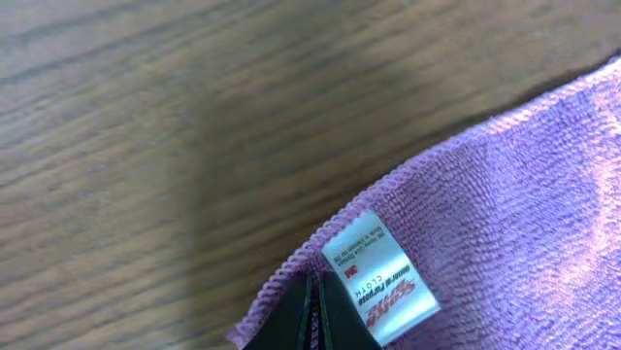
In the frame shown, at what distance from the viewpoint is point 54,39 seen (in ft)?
0.354

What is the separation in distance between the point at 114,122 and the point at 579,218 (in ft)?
0.495

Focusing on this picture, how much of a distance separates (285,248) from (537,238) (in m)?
0.077

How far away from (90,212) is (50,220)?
0.047ft

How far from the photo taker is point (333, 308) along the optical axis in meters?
0.069

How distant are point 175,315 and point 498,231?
0.105 metres

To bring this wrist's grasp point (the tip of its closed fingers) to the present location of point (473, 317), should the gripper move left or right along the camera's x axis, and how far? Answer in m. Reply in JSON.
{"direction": "right", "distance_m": 0.049}

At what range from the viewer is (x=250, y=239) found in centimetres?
10.1

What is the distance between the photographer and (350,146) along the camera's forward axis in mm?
101

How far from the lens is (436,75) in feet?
0.327

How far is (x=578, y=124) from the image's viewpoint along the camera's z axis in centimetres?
9.4

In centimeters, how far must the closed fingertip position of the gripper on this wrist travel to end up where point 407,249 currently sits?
3.2

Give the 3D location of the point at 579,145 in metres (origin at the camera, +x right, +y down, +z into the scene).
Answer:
(0.080, -0.009, 0.094)

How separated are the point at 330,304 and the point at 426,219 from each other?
42mm

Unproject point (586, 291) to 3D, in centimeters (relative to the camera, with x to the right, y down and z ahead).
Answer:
(8.2, 3.5, 9.4)

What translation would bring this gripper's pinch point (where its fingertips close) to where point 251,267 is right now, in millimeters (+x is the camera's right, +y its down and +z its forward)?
(-19, -4, 6)

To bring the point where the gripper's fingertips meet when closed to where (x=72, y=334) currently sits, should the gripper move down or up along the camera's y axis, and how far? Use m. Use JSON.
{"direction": "down", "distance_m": 0.019}

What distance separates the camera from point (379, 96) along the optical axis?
101 millimetres

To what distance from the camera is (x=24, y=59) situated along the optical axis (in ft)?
0.355

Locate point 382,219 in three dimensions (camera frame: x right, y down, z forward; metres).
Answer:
(0.021, 0.013, 0.095)

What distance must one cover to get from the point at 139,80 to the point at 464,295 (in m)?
0.125

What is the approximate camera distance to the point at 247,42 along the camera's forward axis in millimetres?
104
